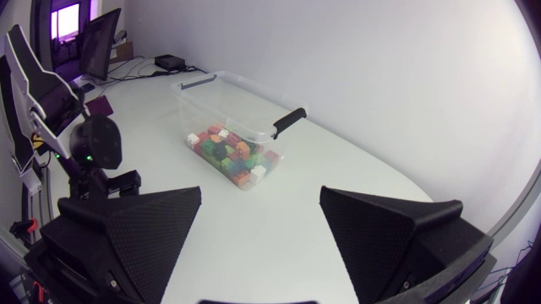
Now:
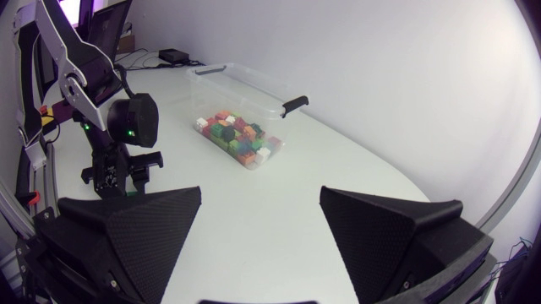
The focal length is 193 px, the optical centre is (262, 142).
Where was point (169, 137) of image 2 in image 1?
[159, 154]
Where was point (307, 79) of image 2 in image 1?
[307, 82]
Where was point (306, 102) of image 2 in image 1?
[303, 115]
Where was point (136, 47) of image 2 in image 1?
[134, 54]
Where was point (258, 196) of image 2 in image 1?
[252, 220]
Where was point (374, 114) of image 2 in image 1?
[381, 118]
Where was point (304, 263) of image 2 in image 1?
[300, 292]
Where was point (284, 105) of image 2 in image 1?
[275, 125]
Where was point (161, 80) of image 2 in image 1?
[153, 91]
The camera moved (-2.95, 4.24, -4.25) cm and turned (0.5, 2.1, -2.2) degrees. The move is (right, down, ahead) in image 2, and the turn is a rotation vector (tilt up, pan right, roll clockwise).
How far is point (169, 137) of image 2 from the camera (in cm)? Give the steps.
Match in image 1: (159, 154)
Lens distortion: too large to triangulate
Depth ≈ 49.2 cm
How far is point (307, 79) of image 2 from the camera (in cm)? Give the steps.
Match in image 1: (307, 82)
Lens distortion: small
Without the rotation = (307, 82) rotated by (-0.5, -2.1, 2.2) degrees = (302, 86)
Parallax in y = 86 − 79 = 7 px, too small to triangulate
Depth ≈ 74.4 cm
